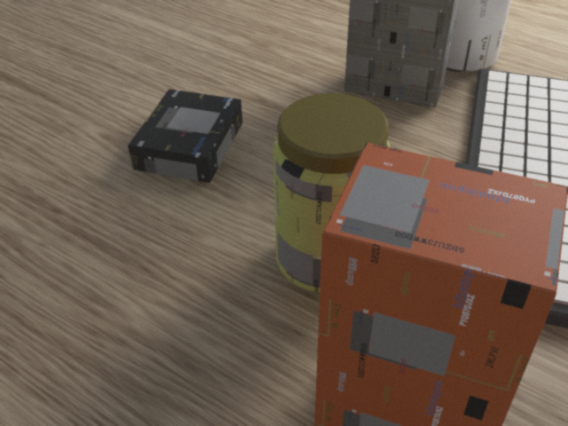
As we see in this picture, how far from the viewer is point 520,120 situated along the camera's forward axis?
0.588 meters

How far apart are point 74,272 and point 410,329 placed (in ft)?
0.924

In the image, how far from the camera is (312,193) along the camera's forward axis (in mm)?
400

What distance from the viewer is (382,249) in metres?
0.267

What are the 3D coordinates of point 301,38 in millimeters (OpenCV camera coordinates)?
(19, -192, 734)

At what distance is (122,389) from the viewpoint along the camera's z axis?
41.1 centimetres

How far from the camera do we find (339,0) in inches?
31.60

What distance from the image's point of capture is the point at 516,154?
551 millimetres

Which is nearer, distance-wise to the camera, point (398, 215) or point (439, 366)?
point (398, 215)

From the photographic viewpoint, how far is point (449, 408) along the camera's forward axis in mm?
320

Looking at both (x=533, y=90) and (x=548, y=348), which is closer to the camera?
(x=548, y=348)

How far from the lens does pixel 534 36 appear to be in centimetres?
73.2

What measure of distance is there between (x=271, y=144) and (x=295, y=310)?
18.9 cm

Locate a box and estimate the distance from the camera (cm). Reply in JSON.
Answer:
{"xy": [186, 135], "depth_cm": 55.8}

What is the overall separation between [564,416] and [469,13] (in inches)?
15.32

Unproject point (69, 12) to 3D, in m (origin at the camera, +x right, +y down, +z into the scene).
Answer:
(-0.253, -0.236, 0.786)

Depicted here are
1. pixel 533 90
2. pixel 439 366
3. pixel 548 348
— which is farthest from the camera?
pixel 533 90

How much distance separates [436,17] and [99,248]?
1.119 feet
